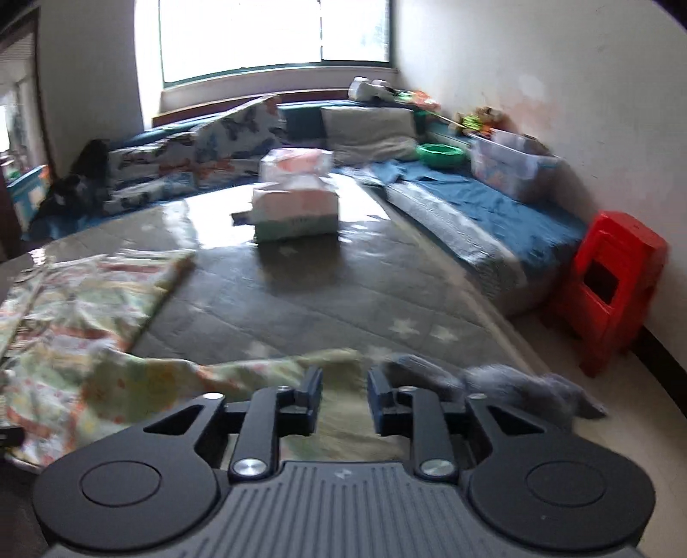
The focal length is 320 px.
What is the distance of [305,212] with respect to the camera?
38.2 centimetres

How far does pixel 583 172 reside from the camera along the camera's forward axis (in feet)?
3.62

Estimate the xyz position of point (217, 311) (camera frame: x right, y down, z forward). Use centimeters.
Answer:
(-12.4, 1.4, 29.5)

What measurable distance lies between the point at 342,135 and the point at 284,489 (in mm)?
2056

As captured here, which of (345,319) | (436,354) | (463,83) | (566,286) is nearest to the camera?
(436,354)

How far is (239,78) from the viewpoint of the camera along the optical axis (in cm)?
204.0

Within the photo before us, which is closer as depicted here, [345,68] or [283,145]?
[283,145]

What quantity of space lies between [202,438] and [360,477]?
3.9 centimetres

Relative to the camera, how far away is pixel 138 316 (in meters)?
0.28

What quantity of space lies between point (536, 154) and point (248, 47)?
235.8 cm

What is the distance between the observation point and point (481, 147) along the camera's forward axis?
1421mm

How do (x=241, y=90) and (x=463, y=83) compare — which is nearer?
(x=463, y=83)

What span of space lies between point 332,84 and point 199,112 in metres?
1.16

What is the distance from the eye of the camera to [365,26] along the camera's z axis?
210.5 cm

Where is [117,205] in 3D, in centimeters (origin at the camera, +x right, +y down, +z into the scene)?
(-126.0, -50.7, 139.6)

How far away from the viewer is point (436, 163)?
163.2cm

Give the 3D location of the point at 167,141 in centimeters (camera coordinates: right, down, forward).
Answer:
(-104.1, -91.4, 150.4)

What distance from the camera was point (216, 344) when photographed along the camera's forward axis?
26.1 cm

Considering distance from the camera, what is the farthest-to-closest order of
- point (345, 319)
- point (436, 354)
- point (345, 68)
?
point (345, 68) > point (345, 319) > point (436, 354)

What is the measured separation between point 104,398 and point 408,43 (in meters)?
3.00

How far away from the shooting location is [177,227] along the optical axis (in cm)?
45.2

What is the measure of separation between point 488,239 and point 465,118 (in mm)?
1146

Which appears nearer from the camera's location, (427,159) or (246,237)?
(246,237)
